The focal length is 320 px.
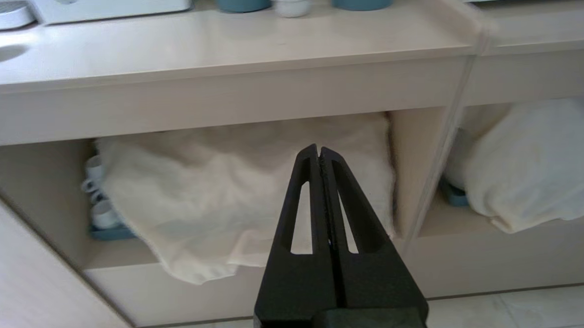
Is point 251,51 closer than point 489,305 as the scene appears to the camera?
Yes

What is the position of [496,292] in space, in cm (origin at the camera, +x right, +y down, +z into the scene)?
(69.4, 43.6, 107.2)

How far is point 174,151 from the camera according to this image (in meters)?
0.779

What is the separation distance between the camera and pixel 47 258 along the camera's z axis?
0.693 meters

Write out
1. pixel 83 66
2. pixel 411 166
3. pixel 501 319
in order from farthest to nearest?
1. pixel 501 319
2. pixel 411 166
3. pixel 83 66

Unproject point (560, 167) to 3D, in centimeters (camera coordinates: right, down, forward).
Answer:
(64.4, 0.8, 76.6)

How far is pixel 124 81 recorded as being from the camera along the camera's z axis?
45.1cm

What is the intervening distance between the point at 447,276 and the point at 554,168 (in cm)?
40.8

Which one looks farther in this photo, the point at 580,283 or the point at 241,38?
the point at 580,283

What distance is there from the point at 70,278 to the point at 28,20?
56.4 cm

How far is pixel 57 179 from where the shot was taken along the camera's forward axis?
2.368 feet

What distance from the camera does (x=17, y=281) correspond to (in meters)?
0.748

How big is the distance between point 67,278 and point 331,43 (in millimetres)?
795

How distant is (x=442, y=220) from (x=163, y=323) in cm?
89.5

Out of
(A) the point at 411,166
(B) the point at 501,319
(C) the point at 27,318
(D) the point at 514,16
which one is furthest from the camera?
(B) the point at 501,319

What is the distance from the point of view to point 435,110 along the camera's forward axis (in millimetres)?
572

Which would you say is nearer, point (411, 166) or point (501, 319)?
point (411, 166)

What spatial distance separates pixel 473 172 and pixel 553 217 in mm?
265

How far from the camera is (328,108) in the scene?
51.5 centimetres

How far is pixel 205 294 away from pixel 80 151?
1.646 feet

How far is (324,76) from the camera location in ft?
1.552

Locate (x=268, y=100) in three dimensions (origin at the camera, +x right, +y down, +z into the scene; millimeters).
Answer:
(-35, -97, 494)

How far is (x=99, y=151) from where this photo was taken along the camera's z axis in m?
0.793
